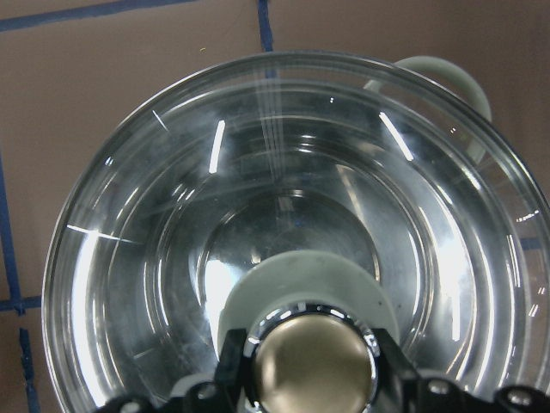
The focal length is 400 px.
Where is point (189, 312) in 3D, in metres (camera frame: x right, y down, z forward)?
(-0.063, 0.076, 0.288)

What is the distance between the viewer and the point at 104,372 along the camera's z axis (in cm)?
20.5

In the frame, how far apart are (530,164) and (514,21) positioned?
0.384 ft

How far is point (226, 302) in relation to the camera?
0.16 m

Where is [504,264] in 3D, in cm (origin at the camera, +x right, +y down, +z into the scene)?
(11.5, 2.9, 20.2)

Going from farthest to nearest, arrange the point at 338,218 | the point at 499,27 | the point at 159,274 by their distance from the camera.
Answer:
the point at 499,27
the point at 338,218
the point at 159,274

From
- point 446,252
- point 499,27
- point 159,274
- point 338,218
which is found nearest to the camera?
point 446,252

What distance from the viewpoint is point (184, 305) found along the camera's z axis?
0.28m

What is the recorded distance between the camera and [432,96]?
7.50 inches

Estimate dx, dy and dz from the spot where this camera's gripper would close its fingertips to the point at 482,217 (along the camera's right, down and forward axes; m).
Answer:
(0.094, -0.052, 0.045)

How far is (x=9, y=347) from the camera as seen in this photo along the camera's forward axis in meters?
0.35

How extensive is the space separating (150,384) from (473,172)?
0.684 ft

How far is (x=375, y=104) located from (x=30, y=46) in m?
0.30

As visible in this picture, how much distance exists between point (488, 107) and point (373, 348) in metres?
0.14

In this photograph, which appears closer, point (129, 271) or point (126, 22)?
point (129, 271)

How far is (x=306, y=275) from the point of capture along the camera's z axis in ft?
0.53

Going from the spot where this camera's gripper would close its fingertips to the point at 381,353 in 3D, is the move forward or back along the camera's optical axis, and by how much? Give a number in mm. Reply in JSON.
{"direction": "back", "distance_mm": 24}

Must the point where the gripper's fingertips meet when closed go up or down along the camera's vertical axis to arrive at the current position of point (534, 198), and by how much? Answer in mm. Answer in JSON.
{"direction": "up", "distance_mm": 61}

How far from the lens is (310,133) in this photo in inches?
9.36

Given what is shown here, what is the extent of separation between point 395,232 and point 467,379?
10.2 centimetres

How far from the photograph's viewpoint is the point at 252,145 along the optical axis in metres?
0.25

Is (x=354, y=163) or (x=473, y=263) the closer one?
(x=473, y=263)

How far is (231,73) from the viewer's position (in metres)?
0.20

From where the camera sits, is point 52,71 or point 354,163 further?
point 52,71

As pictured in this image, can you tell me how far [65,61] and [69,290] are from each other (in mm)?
228

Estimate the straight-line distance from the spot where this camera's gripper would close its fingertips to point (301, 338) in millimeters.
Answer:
27

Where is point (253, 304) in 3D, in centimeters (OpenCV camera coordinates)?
(-0.9, 3.9, 15.8)
